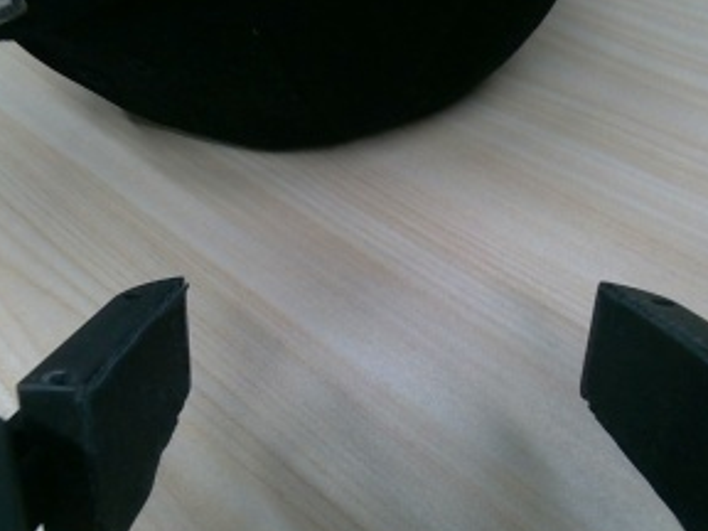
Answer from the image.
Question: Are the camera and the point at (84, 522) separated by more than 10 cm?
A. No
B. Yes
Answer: A.

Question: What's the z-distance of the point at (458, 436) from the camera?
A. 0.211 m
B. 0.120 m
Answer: B.

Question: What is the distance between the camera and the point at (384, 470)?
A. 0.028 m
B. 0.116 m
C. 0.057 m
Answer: B.

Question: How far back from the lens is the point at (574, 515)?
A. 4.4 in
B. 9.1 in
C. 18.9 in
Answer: A.

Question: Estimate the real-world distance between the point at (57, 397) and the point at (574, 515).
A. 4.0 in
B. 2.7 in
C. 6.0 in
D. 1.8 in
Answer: A.

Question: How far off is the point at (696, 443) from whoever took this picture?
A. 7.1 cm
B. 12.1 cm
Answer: A.

